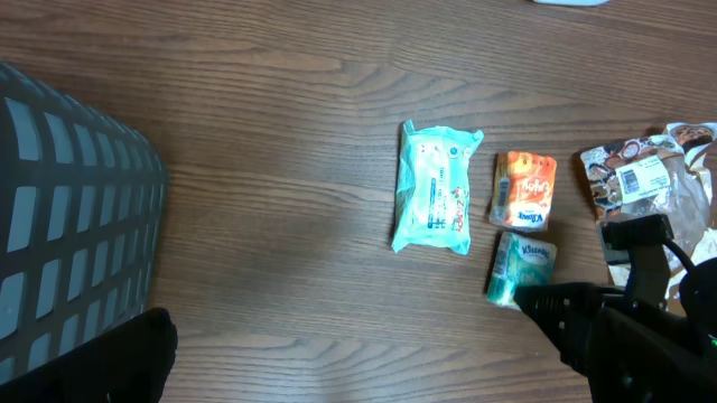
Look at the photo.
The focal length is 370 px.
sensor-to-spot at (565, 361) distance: 29 cm
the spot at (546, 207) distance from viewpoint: 36 cm
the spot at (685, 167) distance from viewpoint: 38 cm
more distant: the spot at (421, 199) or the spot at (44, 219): the spot at (421, 199)
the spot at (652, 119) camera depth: 40 cm
